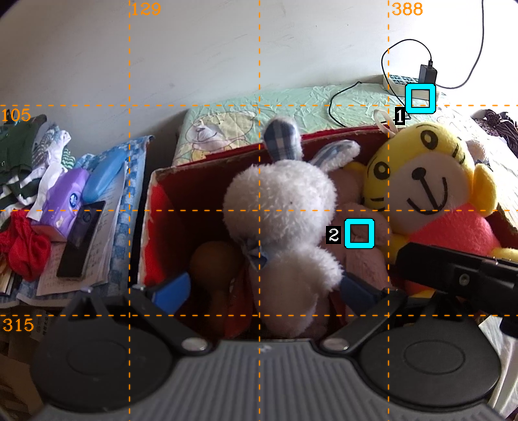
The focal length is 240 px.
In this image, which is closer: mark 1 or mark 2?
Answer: mark 2
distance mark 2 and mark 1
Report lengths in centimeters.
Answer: around 58.8 cm
